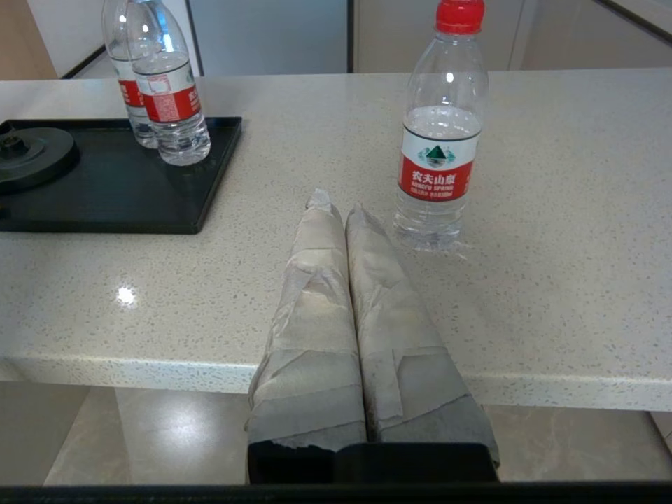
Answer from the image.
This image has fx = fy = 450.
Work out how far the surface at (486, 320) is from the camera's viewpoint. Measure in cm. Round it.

37 centimeters, roughly.

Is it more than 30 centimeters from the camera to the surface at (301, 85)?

yes

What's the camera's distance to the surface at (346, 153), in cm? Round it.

It's about 56 centimeters away.

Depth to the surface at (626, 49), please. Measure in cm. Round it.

The camera is 113 centimeters from the surface at (626, 49).

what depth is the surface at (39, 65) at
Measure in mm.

Roughly 2619 millimeters.

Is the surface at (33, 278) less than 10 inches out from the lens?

no

